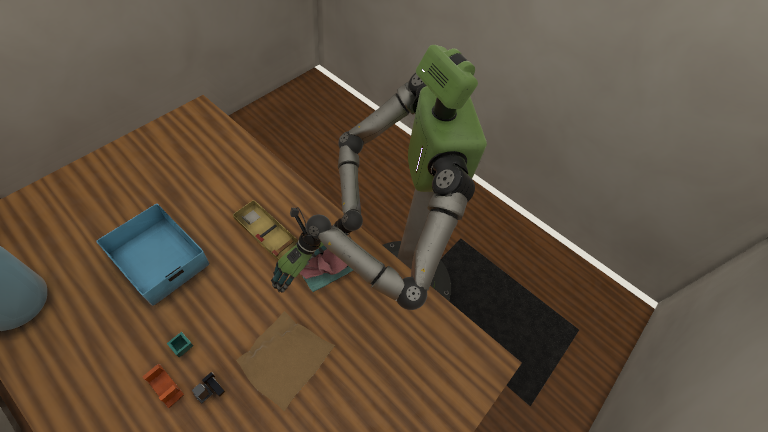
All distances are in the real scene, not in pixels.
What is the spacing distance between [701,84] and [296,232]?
176.2 cm

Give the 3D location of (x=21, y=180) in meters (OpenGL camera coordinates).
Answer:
(-1.915, 0.188, -2.230)

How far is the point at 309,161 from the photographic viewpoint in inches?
113.95

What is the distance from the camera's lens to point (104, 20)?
2061mm

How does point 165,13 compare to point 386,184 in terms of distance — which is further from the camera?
point 386,184

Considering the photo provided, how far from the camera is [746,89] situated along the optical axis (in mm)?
1633

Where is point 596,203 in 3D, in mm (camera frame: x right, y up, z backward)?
(1219, 72, -2421)

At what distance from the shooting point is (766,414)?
1157mm

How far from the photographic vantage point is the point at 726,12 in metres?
1.538

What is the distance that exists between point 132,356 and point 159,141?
97.4cm

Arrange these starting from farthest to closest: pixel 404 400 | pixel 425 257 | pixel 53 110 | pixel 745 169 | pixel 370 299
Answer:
pixel 53 110
pixel 745 169
pixel 370 299
pixel 404 400
pixel 425 257

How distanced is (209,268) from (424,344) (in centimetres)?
85.4

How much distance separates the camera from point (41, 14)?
1.857 metres

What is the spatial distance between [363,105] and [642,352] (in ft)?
7.923

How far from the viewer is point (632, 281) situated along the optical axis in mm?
2580

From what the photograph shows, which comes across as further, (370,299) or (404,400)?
(370,299)

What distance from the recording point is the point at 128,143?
189.6 centimetres

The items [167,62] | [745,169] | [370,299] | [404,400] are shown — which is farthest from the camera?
[167,62]

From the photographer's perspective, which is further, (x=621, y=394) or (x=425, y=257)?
(x=621, y=394)

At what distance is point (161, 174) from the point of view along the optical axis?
1820 millimetres

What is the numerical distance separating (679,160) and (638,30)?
2.085 ft

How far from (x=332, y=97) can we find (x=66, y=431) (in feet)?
8.530

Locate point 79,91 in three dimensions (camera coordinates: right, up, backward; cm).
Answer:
(-157.0, 64.2, -217.6)
